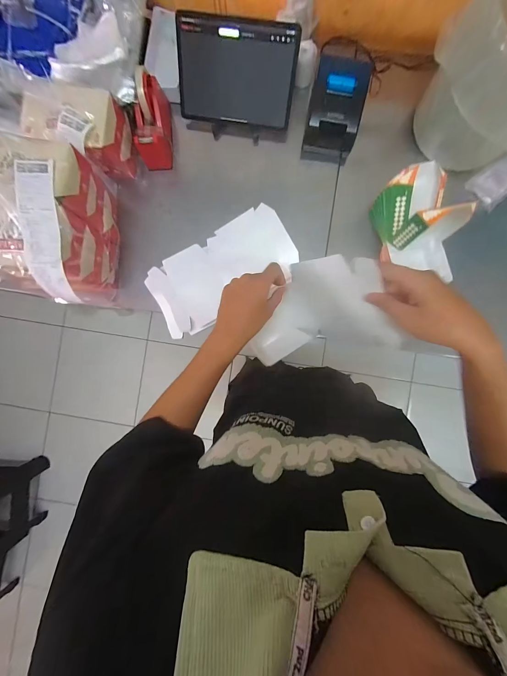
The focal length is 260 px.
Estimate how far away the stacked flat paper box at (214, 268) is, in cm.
60.0
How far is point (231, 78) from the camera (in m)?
0.54
